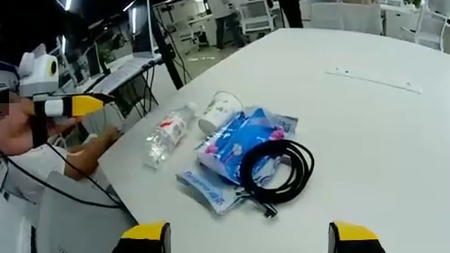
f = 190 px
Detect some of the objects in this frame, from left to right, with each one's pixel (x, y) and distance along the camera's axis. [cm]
- computer monitor: [94, 66], 109.0 cm
- white office chair: [95, 123], 136.7 cm
- clear plastic bottle: [162, 142], 37.9 cm
- white office chair: [186, 36], 420.7 cm
- blue plastic package: [223, 153], 29.4 cm
- white paper cup: [224, 106], 38.0 cm
- coiled black cable: [301, 159], 29.0 cm
- white office chair: [326, 16], 95.1 cm
- white office chair: [363, 18], 83.0 cm

